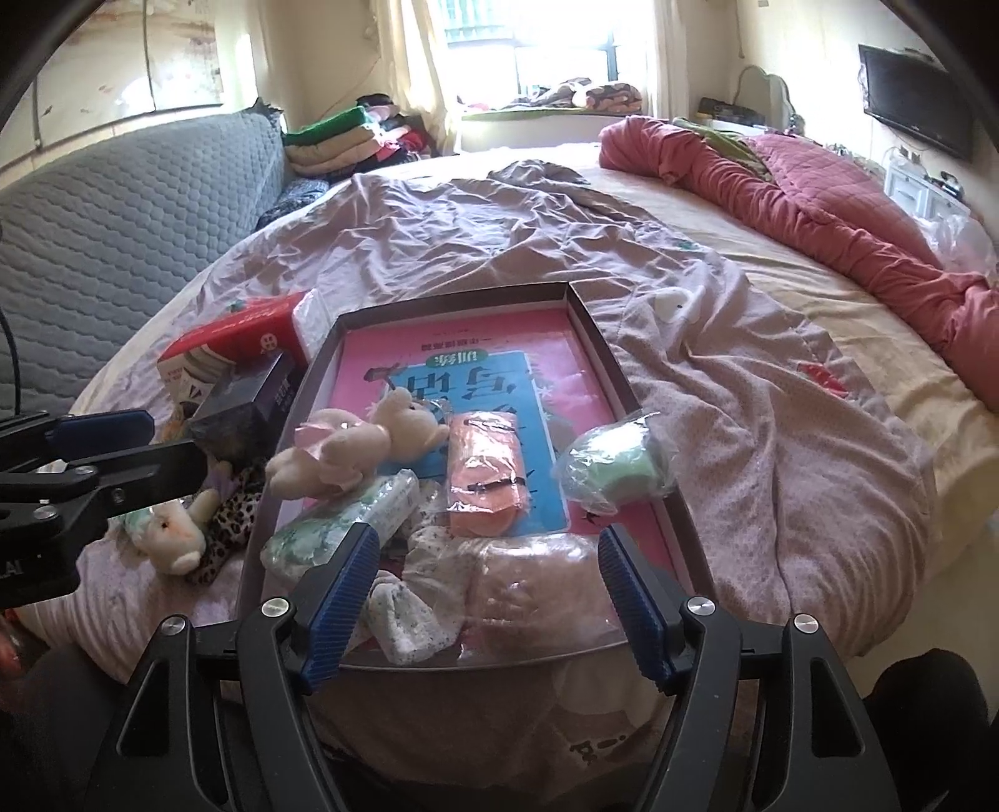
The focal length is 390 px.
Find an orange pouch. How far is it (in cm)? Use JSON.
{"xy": [487, 483], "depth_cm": 18.5}
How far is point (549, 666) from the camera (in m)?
0.154
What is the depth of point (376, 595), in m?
0.153
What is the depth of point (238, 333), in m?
0.267
